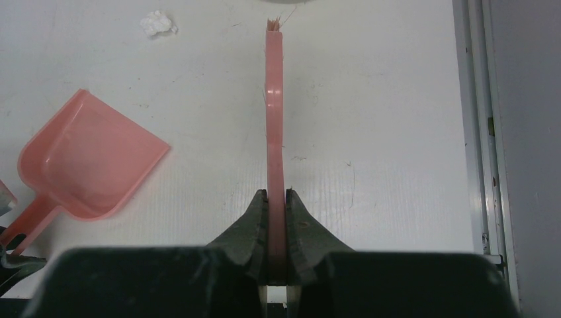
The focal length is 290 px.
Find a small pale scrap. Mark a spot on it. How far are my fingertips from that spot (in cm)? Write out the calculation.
Where the fingertips would meet: at (275, 193), depth: about 14.9 cm
Small pale scrap: at (157, 23), depth: about 37.7 cm
Forward = object depth - fingertip depth = 37.7 - 14.9 = 22.8 cm
Right of the fingertips: about -15.8 cm
Down from the fingertips: about -19.7 cm
Total distance = sqrt(forward^2 + right^2 + down^2) = sqrt(22.8^2 + (-15.8)^2 + (-19.7)^2) = 34.0 cm
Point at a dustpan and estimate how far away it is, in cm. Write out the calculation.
Pixel: (90, 157)
Opposite edges: (24, 147), (110, 215)
Size in pixels = sqrt((110 - 24)^2 + (215 - 147)^2) = 110 px
Actual size: about 14.2 cm
Depth = focal length * actual size / size in pixels = 290 * 14.2 / 110 = 37.4 cm
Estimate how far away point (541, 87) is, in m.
0.337
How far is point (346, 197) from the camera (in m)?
0.338
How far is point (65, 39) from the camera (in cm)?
38.6
